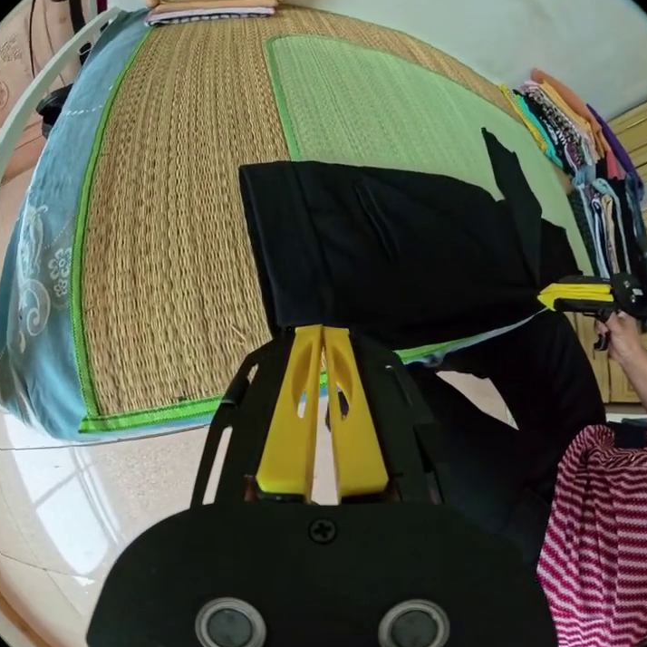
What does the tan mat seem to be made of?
Woven straw
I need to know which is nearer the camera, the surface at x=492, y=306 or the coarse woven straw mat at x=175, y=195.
That would be the coarse woven straw mat at x=175, y=195.
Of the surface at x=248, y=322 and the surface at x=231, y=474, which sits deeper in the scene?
My answer is the surface at x=248, y=322.
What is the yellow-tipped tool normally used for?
It is used for gripping and moving objects.
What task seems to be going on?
Folding black trousers
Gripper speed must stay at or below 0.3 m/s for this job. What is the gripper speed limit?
The gripper speed limit is 0.3 m/s.
